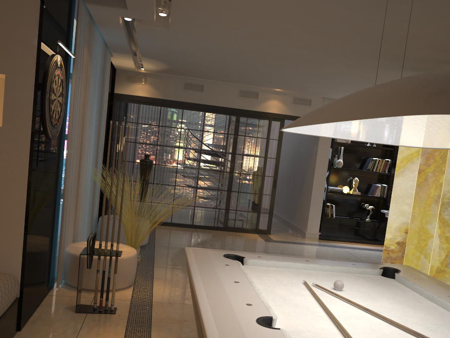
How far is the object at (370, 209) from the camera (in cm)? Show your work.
Edges: (367, 204), (369, 221)
Physical size ≈ 33.2 cm
Size in pixels = √((369 − 367)² + (221 − 204)²) = 17 px
Focal length ≈ 450 px
Depth = focal length × physical size ÷ size in pixels = 450 × 33.2 ÷ 17 = 878.8 cm
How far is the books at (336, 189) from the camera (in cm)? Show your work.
Edges: (328, 189), (342, 190)
Physical size ≈ 28.5 cm
Size in pixels = √((342 − 328)² + (190 − 189)²) = 14 px
Depth = focal length × physical size ÷ size in pixels = 450 × 28.5 ÷ 14 = 916.1 cm
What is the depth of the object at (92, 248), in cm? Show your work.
Edges: (92, 232), (87, 268)
Physical size ≈ 30.7 cm
Size in pixels = √((92 − 87)² + (268 − 232)²) = 36 px
Depth = focal length × physical size ÷ size in pixels = 450 × 30.7 ÷ 36 = 383.8 cm
